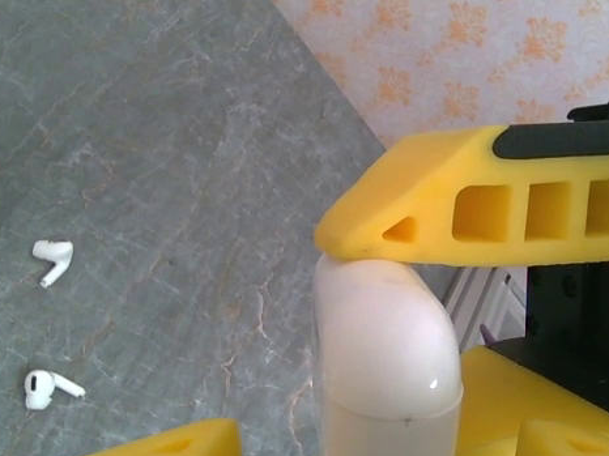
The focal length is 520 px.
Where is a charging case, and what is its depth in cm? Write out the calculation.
Location: (384, 383)
Edges: (322, 401), (461, 394)
Apparent span = sqrt((461 - 322)^2 + (401 - 394)^2) = 139 px
Actual span ≈ 2.0 cm
Depth = focal length * actual span / apparent span = 520 * 2.0 / 139 = 7.5 cm
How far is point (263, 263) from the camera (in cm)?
45.8
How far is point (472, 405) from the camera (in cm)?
11.1
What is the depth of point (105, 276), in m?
0.356
